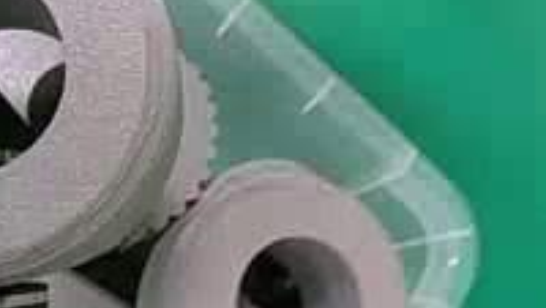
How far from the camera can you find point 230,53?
0.854 ft

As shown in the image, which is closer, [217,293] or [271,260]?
[217,293]

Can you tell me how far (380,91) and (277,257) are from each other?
232mm

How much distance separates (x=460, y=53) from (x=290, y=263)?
308 millimetres

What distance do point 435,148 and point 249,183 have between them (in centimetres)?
27.9

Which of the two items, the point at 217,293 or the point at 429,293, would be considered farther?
the point at 429,293

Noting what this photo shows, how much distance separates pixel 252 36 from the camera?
24.8cm

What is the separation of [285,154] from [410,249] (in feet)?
0.25

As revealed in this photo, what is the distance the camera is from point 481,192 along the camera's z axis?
0.46 m

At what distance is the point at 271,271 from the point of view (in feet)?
0.87

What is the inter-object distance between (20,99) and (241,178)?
0.308 ft

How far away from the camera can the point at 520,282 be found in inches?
17.70

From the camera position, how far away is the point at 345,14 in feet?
1.51

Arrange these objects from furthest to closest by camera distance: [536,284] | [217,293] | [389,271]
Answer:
[536,284] → [389,271] → [217,293]

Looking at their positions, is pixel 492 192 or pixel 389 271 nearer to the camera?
pixel 389 271

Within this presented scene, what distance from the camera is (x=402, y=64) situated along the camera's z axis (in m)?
0.47

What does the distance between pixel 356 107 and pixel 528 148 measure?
0.29 meters

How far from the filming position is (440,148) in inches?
18.01

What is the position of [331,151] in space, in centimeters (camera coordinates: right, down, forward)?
(2.7, -0.1, 27.2)

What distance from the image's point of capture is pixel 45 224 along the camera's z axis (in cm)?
13.3

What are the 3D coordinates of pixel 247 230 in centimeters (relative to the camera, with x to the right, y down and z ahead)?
(-0.9, 2.7, 20.4)

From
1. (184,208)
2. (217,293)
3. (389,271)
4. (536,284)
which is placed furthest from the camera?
(536,284)

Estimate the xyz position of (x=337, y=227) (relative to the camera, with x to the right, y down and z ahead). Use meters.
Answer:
(0.024, 0.028, 0.219)
